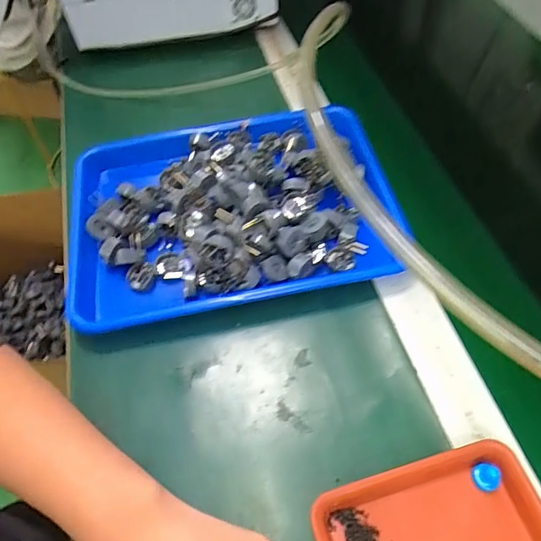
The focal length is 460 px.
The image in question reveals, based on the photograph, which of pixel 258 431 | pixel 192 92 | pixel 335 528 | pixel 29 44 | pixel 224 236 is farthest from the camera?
pixel 29 44

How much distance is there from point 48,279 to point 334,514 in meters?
0.925

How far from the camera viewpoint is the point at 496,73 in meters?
1.393

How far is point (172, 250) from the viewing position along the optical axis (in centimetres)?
47.2

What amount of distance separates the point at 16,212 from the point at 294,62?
73.9 centimetres

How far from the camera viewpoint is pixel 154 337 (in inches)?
17.42

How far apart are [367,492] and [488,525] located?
0.286 ft

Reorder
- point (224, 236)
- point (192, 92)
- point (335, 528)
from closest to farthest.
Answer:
point (335, 528), point (224, 236), point (192, 92)

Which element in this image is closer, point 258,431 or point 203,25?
point 258,431

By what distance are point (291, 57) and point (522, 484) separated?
1.685 ft

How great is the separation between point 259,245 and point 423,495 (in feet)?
0.814

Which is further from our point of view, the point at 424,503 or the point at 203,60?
the point at 203,60

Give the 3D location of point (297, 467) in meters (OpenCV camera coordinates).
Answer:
(0.021, 0.156, 0.367)

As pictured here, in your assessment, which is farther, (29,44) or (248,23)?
(29,44)

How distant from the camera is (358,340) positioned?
0.420 meters

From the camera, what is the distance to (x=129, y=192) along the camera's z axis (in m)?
0.511

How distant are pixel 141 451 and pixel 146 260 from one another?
0.597ft

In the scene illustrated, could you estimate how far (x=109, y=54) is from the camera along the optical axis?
28.20 inches

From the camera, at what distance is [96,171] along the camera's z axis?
58.3 centimetres

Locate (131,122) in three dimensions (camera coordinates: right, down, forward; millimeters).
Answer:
(-224, -240, 751)

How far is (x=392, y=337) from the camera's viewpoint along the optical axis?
421 mm

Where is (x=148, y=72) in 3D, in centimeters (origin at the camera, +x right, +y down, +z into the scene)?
(-19.4, -31.3, 73.4)

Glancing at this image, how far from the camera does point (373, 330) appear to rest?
1.394 ft
